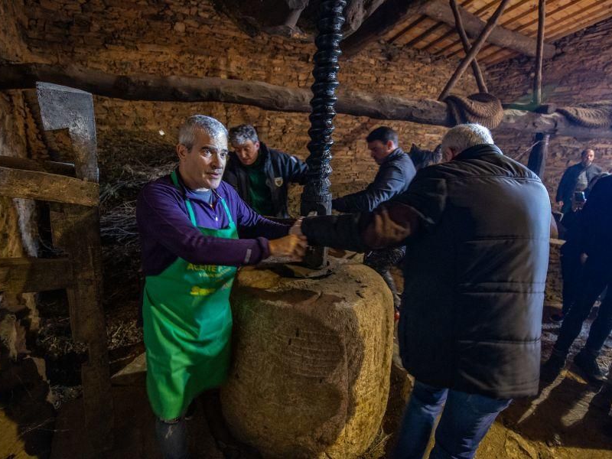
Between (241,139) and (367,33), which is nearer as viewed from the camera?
(241,139)

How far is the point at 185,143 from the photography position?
162 centimetres

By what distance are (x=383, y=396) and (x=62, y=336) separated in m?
4.37

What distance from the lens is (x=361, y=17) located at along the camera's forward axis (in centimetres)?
208

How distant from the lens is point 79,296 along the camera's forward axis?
1709 millimetres

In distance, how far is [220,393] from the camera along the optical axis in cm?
205

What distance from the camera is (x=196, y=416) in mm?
2281

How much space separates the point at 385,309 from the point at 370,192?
1.80m

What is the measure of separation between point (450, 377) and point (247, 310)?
3.78ft

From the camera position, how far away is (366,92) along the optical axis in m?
4.32

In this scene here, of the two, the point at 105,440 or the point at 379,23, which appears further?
the point at 379,23

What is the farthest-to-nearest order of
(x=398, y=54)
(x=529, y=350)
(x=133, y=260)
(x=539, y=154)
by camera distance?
(x=398, y=54), (x=539, y=154), (x=133, y=260), (x=529, y=350)

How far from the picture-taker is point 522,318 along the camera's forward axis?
1.46 metres

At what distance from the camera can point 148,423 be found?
2.25m

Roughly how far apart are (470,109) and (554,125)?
2268 millimetres

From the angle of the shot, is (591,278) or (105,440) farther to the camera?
(591,278)

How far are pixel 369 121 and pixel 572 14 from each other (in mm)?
4800

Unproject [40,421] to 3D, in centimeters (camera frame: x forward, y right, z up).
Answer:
(213, -190, -138)

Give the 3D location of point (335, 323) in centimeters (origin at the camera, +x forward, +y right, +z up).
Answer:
(162, 16, -52)

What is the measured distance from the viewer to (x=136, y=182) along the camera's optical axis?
5.10m

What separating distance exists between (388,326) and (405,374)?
3.57 feet

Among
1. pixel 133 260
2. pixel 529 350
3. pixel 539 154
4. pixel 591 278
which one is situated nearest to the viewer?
pixel 529 350

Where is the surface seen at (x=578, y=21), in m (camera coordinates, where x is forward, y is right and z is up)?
(6.66, 6.23, 4.76)
